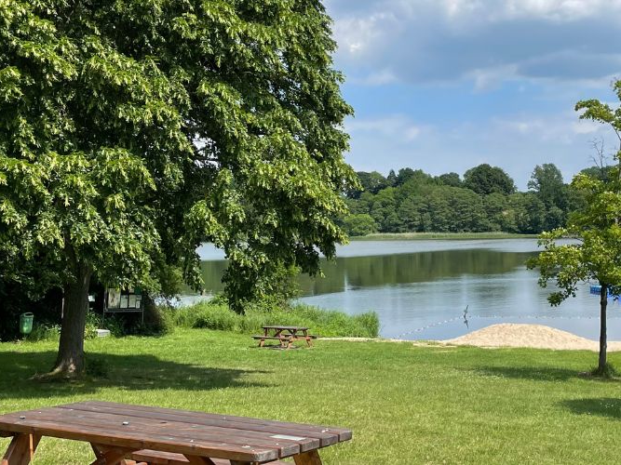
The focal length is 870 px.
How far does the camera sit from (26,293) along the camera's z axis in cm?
2460

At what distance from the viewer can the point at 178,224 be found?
14.6m

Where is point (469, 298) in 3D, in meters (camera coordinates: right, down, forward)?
(9.26, 3.83, 49.78)

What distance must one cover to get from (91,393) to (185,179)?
3.68 m

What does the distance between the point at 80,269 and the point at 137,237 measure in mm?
2819

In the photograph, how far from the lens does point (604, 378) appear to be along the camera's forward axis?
1710 cm

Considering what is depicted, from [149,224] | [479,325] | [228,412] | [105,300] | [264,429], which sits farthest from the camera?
[479,325]

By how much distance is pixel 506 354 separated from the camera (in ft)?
75.4

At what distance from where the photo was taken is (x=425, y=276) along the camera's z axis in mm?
66218

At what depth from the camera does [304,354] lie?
2183cm

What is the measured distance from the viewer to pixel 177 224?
575 inches

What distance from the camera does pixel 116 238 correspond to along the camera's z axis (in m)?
12.2

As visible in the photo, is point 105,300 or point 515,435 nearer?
point 515,435

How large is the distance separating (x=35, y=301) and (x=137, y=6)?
14011mm

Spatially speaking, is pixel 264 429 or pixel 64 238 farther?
pixel 64 238

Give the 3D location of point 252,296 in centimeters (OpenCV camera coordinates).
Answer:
(-94, 106, 1469)

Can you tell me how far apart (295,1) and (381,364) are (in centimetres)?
826

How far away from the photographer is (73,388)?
1409cm

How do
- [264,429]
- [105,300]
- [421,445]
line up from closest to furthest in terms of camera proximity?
[264,429], [421,445], [105,300]

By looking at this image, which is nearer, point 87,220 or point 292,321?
point 87,220

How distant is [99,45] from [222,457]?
353 inches

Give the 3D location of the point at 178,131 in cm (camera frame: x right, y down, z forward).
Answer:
(-190, -148, 1304)

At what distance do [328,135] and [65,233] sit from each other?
5.41 m
